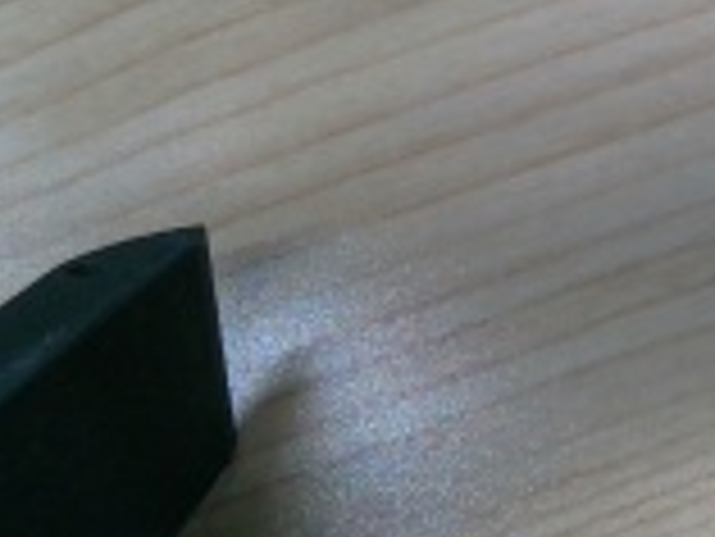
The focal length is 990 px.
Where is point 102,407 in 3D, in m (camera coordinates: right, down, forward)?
(-0.018, 0.010, 0.082)

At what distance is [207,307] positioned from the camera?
9.6cm

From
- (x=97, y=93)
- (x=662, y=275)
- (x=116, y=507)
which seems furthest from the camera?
(x=97, y=93)

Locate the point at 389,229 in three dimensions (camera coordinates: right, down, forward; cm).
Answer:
(0.5, -0.5, 13.3)

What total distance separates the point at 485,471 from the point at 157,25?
0.275 ft

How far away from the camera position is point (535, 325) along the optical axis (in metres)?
0.12

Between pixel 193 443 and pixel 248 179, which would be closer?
pixel 193 443

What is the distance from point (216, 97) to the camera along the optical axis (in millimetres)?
148

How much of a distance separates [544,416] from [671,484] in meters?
0.02

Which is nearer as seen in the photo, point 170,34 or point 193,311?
point 193,311

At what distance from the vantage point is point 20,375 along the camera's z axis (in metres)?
0.07

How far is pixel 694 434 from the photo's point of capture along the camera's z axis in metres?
0.11

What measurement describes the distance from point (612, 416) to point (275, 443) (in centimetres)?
4.0

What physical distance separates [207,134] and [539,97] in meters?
0.05

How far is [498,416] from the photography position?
120mm

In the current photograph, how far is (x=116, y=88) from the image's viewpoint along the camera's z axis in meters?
0.15

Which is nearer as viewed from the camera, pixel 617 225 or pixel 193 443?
pixel 193 443

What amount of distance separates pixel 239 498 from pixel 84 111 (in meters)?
0.06

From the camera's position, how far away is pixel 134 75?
15.2cm

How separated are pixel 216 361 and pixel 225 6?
0.07 m

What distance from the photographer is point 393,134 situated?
14.0 centimetres

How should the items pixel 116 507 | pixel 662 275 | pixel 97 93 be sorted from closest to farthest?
pixel 116 507 < pixel 662 275 < pixel 97 93

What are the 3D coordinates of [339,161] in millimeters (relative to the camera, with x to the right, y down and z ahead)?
(-2, -15, 139)
